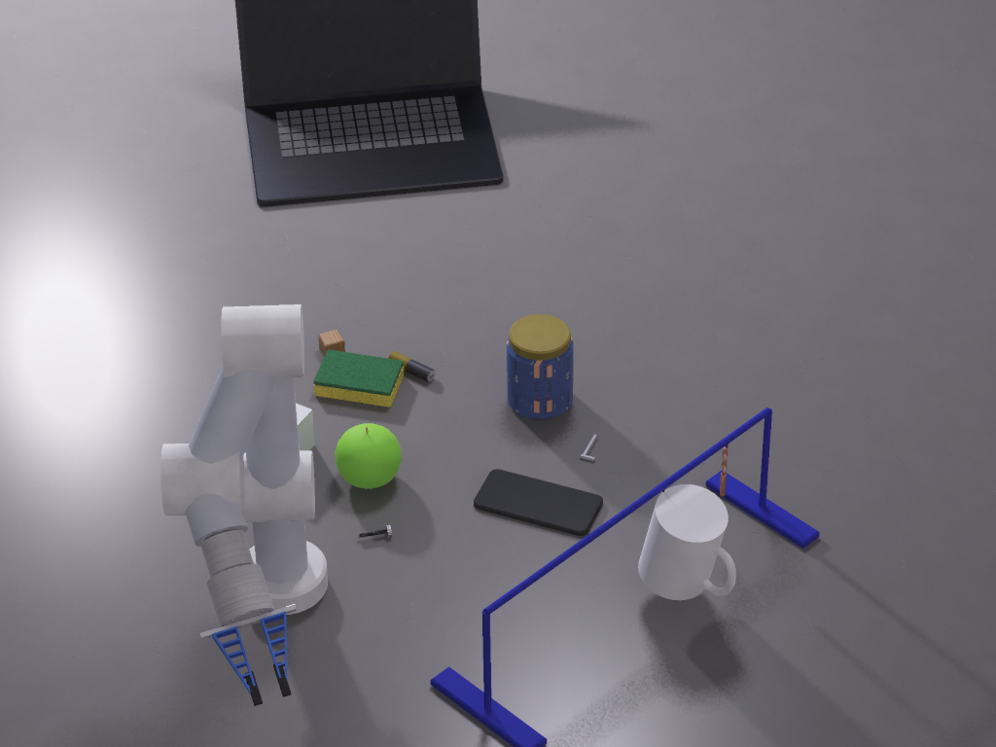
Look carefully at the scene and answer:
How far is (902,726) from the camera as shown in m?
3.24

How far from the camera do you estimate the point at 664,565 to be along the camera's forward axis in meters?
3.31

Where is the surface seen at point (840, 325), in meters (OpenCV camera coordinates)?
(0.457, -0.064, 3.781)

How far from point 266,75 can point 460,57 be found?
285mm

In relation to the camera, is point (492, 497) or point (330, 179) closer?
point (492, 497)

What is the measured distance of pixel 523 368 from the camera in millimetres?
3587

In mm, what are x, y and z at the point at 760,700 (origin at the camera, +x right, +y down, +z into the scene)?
(302, 377, 3270)

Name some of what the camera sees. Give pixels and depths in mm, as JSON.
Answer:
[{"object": "sponge", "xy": [358, 377], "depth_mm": 3671}, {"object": "battery", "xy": [414, 367], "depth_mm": 3700}]

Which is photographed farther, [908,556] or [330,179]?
[330,179]

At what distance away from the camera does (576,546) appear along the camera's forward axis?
3221mm

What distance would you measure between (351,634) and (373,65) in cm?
110.2

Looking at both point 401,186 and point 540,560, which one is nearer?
point 540,560

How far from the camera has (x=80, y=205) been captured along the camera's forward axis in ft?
13.12

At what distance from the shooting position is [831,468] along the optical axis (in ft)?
11.71

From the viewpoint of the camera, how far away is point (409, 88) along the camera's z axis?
417.9cm

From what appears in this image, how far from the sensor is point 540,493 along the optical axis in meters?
3.53

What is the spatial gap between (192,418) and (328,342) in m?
0.21

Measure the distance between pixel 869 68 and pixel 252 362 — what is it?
144.3cm
